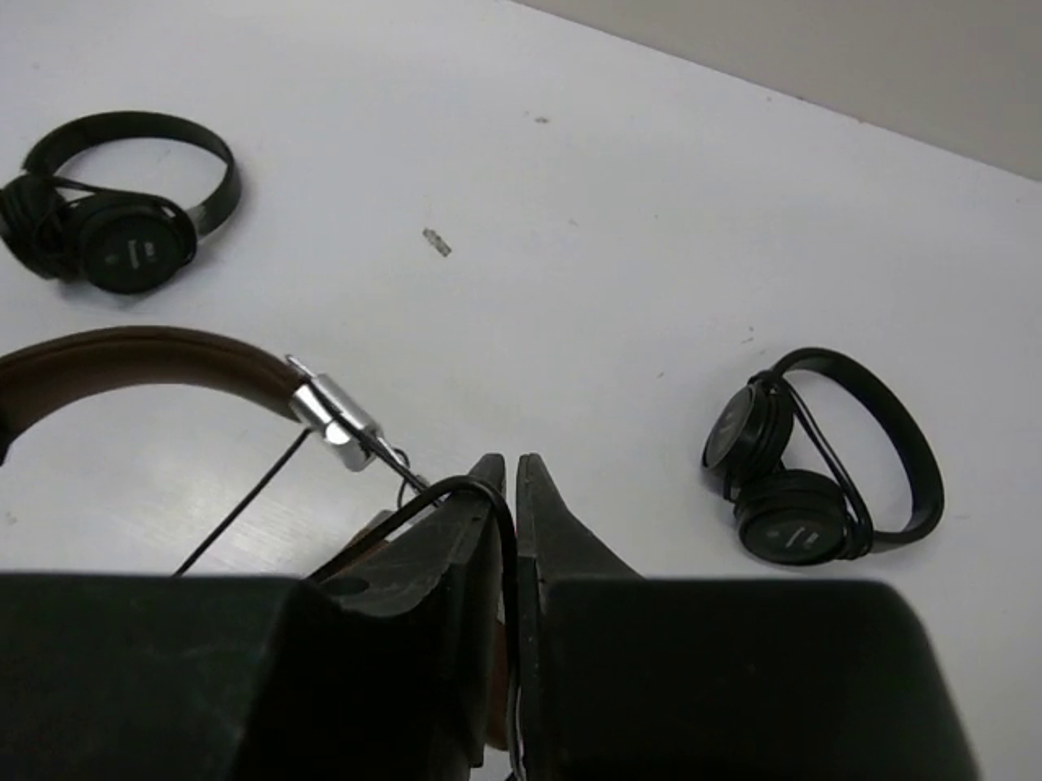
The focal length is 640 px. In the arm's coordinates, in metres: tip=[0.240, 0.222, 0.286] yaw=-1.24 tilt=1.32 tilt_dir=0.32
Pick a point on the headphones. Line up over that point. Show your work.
Headphones: at (118, 239)
Spot straight below the gripper: (496, 607)
Gap right in the picture: about -0.261 m
Gap up in the picture: about 0.220 m
Picture right, in the arm's axes = (cos(yaw), sin(yaw)) = (cos(-1.24), sin(-1.24)) = (0.325, -0.946)
Picture up, in the arm's axes = (-sin(yaw), cos(yaw)) = (0.946, 0.325)
Move = gap right * picture right + gap up * picture up = -0.261 * (0.325, -0.946) + 0.220 * (0.946, 0.325) = (0.123, 0.318) m
Target = tip + move = (0.240, 0.222) + (0.123, 0.318) = (0.363, 0.540) m
Distance to move = sqrt(0.123^2 + 0.318^2) = 0.341 m
Lined up already (within 0.02 m)? 0.341 >= 0.02, so no
